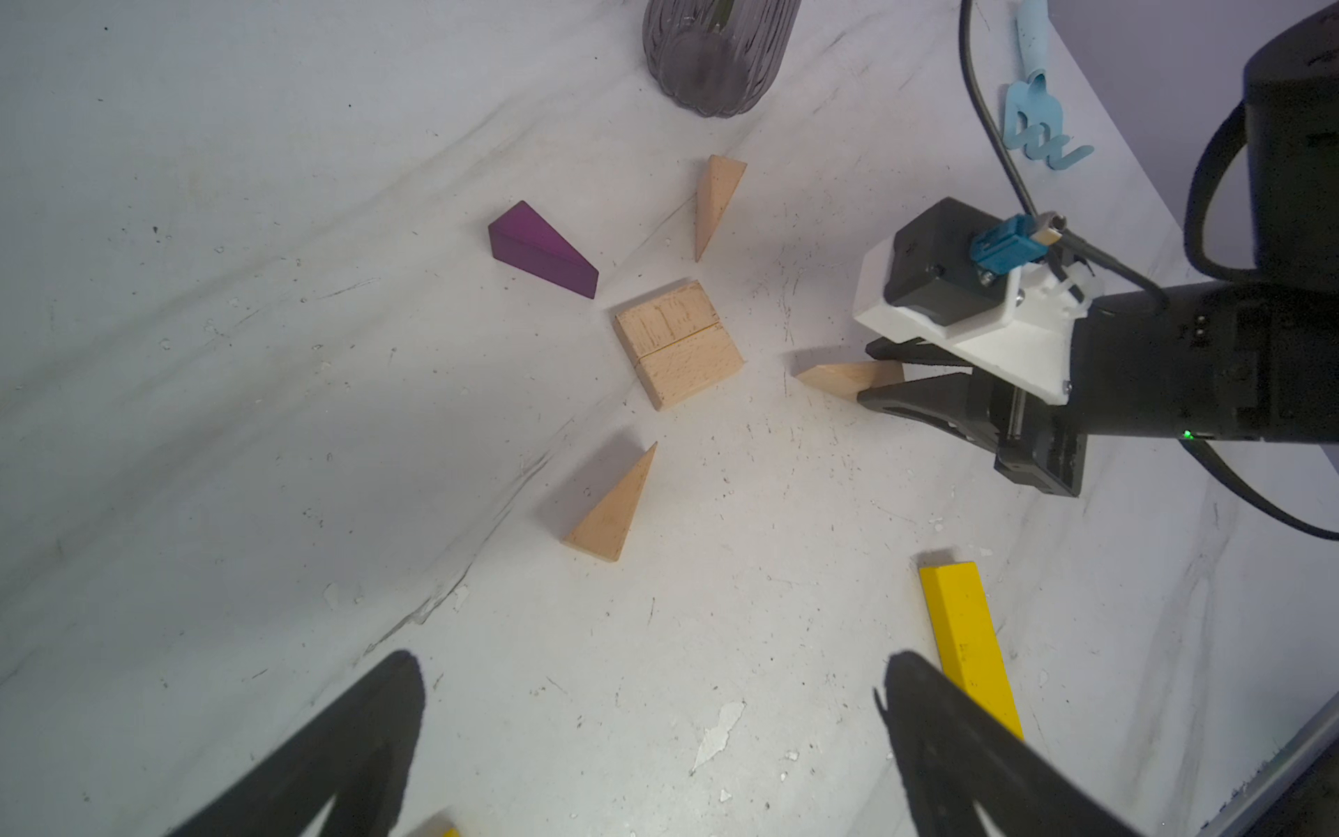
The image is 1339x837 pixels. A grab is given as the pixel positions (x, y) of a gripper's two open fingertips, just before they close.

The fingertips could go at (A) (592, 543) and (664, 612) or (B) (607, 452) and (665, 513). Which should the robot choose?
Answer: B

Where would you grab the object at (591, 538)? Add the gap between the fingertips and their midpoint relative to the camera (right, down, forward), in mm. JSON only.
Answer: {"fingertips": [[591, 480], [647, 541]], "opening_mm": 41, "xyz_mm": [-21, 47, 244]}

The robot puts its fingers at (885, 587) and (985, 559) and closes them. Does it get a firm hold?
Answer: No

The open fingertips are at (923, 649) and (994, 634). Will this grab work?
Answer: Yes

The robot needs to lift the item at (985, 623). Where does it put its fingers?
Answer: [[909, 666], [1009, 629]]

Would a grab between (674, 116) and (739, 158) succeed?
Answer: No

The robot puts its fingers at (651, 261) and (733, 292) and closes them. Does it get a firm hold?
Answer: No

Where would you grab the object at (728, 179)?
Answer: [[681, 208], [739, 226]]

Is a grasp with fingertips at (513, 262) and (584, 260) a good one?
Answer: No

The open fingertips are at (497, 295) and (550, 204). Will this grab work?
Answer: Yes

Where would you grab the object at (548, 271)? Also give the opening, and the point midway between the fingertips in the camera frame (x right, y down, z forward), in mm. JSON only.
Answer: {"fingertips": [[540, 197], [559, 323]], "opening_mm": 80, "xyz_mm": [-65, -85, 276]}

